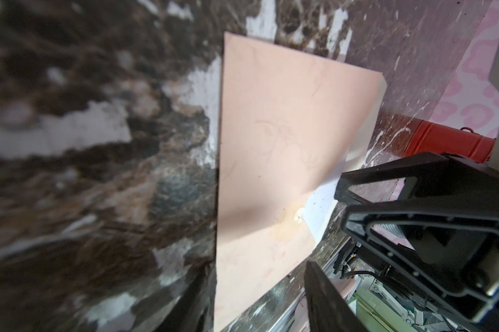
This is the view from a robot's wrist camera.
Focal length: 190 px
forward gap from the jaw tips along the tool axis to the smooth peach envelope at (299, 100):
3 cm
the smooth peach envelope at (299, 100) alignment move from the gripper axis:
right 2 cm; up 7 cm
